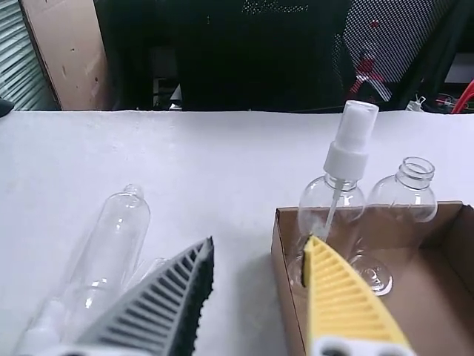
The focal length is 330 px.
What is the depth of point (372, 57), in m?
0.56
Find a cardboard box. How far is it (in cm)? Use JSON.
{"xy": [430, 302], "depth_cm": 25.7}
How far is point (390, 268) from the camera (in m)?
0.27
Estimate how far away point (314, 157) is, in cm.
40.3
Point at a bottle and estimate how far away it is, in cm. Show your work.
Position in the image: (331, 202)
Endpoints: (305, 188), (365, 201)
Apparent span = √((365 - 305)² + (201 - 188)²) = 61 px
True span ≈ 3.7 cm
Depth = focal length × true span / apparent span = 330 × 3.7 / 61 = 20.0 cm
